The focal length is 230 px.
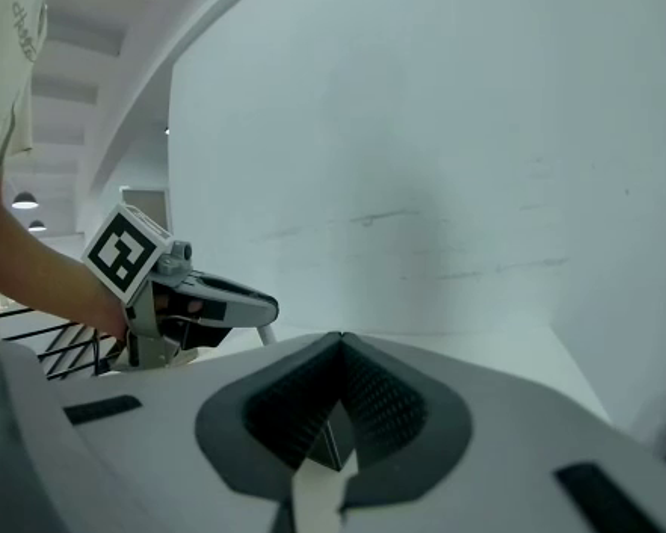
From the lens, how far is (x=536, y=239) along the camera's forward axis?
1.156 ft

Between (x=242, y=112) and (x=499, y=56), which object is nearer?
(x=499, y=56)

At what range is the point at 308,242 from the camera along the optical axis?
0.60 meters

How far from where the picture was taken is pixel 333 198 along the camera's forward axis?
0.54 m

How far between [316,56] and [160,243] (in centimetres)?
63.8

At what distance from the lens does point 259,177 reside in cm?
64.6

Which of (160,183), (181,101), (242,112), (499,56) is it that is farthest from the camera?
(160,183)

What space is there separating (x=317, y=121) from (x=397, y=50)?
268 mm

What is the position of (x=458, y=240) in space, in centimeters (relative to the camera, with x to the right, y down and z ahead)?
(25.5, -4.7, 42.8)

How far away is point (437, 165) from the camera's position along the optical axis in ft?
1.36

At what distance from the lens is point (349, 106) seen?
0.47 meters

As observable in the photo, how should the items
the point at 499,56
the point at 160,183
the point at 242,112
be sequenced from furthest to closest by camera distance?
1. the point at 160,183
2. the point at 242,112
3. the point at 499,56

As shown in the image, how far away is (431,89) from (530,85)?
0.21 m

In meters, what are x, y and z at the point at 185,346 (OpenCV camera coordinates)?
(-0.160, 0.091, 0.226)

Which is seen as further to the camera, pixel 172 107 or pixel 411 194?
pixel 172 107

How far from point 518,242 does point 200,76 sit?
1.30 m

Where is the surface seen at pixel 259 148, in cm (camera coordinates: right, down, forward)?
(-23.2, -35.6, 62.6)

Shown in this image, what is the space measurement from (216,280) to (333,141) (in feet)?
1.41

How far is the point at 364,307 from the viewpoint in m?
0.56

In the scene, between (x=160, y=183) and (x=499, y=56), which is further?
(x=160, y=183)

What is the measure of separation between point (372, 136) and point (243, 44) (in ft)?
2.23

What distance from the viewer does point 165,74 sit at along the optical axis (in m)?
0.90

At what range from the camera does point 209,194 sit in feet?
2.58
